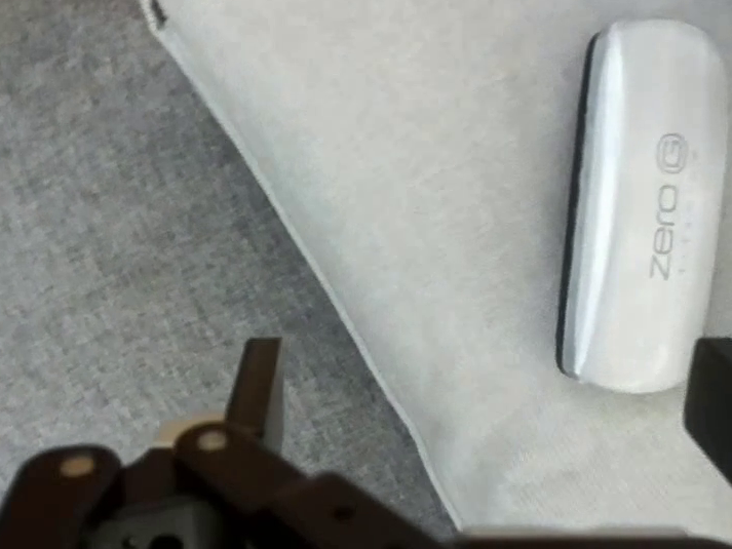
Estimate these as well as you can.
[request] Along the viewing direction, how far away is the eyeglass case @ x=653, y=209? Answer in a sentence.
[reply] The eyeglass case @ x=653, y=209 lies at roughly 32.1 centimeters from the camera.
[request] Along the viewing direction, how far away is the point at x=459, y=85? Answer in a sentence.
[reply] The point at x=459, y=85 lies at roughly 34.3 centimeters from the camera.
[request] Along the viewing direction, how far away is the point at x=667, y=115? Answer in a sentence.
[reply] The point at x=667, y=115 lies at roughly 32.0 centimeters from the camera.
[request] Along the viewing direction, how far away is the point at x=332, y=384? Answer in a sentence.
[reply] The point at x=332, y=384 lies at roughly 53.8 centimeters from the camera.
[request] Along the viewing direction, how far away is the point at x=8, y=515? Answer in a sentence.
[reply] The point at x=8, y=515 lies at roughly 9.6 centimeters from the camera.
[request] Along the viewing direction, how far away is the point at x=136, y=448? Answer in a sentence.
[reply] The point at x=136, y=448 lies at roughly 54.9 centimeters from the camera.
